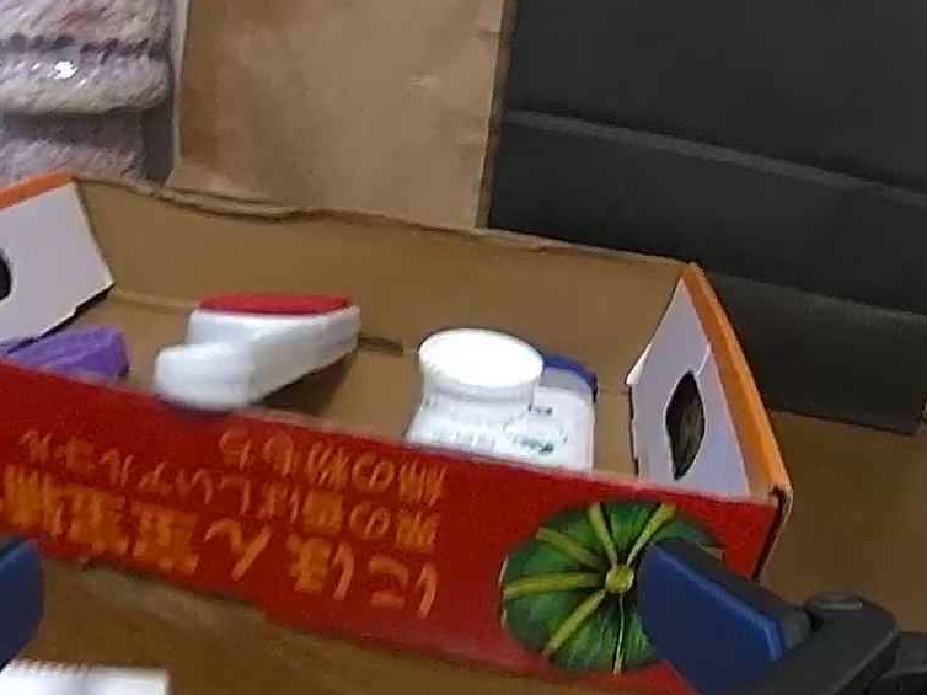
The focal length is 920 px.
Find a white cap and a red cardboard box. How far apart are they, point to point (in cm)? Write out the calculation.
White cap: pixel (467, 363), depth ≈ 30.2 cm
Red cardboard box: pixel (296, 507), depth ≈ 24.2 cm
Gap across the image ≈ 6.4 cm
Depth gap = 30.2 - 24.2 = 6.0 cm
Straight-line distance = sqrt(gap across the image^2 + depth gap^2) = sqrt(6.4^2 + 6.0^2) = 8.8 cm
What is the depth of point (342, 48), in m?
0.507
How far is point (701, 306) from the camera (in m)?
0.369
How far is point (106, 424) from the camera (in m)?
0.247
